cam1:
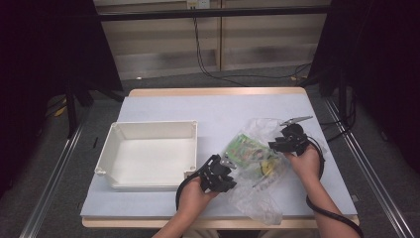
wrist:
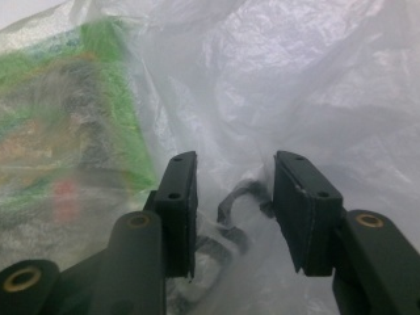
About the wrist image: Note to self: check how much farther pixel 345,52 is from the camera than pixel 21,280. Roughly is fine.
About 109 millimeters.
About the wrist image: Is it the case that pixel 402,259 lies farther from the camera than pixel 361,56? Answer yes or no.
No.
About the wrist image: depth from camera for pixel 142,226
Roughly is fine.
About 69 millimeters.
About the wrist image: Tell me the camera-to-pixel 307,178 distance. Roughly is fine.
About 83 millimeters.
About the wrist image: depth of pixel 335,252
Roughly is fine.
About 72 millimeters.
